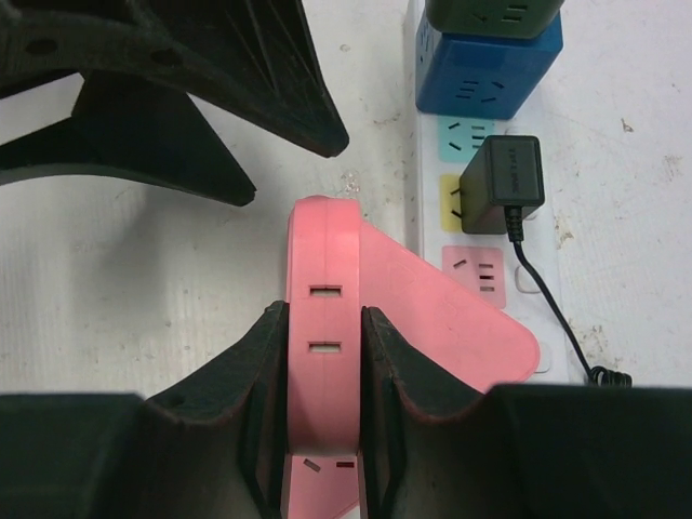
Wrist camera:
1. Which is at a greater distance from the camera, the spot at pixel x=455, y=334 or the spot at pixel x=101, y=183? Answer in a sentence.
Between the spot at pixel x=455, y=334 and the spot at pixel x=101, y=183, the object deeper in the scene is the spot at pixel x=101, y=183.
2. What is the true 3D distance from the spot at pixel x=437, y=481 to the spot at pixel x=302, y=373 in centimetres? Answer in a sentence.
The straight-line distance between the spot at pixel x=437, y=481 and the spot at pixel x=302, y=373 is 5 cm.
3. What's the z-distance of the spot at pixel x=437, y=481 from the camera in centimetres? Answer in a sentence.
The distance between the lens and the spot at pixel x=437, y=481 is 6 cm.
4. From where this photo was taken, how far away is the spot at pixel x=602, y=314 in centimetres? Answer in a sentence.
The camera sees the spot at pixel x=602, y=314 at a depth of 28 cm.
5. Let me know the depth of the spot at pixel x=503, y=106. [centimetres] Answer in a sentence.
In this image, the depth of the spot at pixel x=503, y=106 is roughly 26 cm.
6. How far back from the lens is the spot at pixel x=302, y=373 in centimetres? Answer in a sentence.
Measured from the camera, the spot at pixel x=302, y=373 is 10 cm away.
